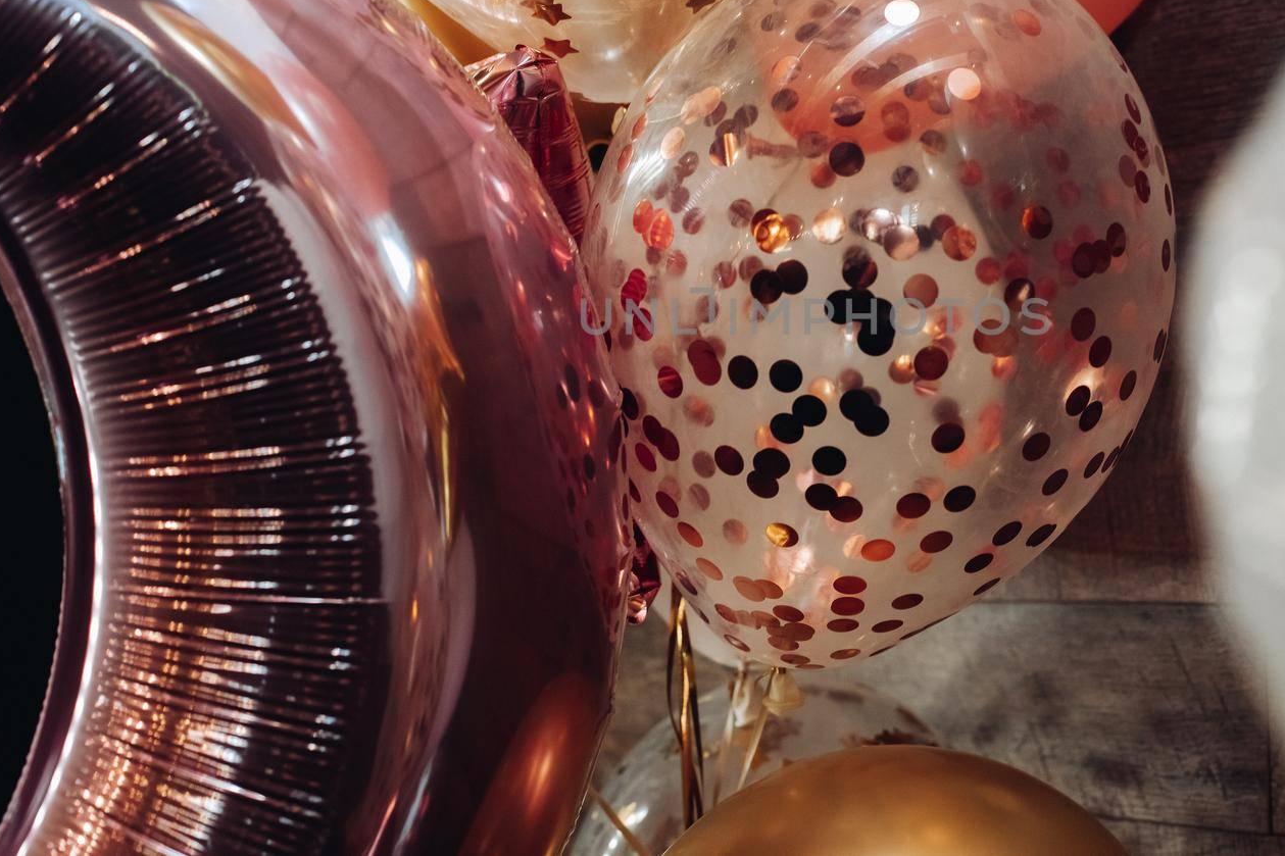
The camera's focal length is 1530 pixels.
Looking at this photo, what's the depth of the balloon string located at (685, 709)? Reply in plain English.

Close to 681 mm.

